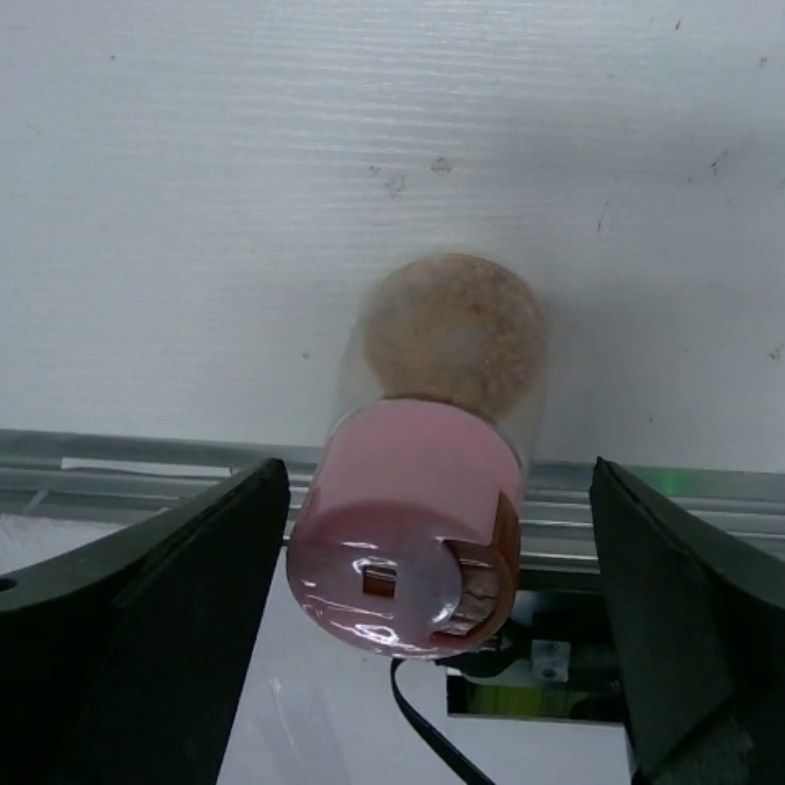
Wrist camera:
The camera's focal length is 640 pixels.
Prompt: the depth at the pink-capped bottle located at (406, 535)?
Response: 11.8 centimetres

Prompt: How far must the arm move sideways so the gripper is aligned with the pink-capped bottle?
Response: 0.5 centimetres to the left

